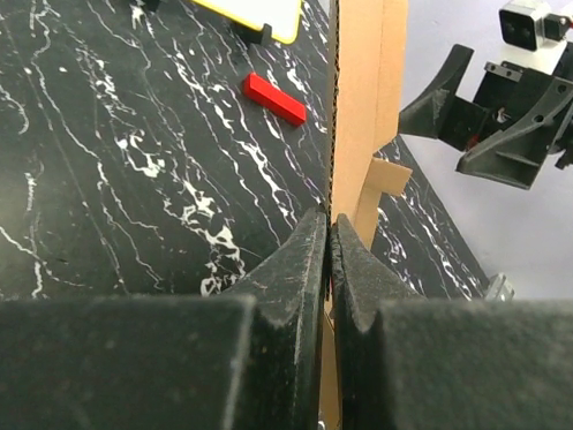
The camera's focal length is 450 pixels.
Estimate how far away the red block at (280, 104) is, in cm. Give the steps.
Real span ~ 8.8 cm
Edge pixels: (244, 80), (305, 120)
Span in the image = sqrt((305 - 244)**2 + (120 - 80)**2) = 73 px
Distance from the camera = focal length * real span / span in the image = 450 * 8.8 / 73 = 54.2 cm
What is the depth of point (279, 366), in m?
0.049
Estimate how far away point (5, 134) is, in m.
0.293
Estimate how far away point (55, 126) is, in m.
0.323
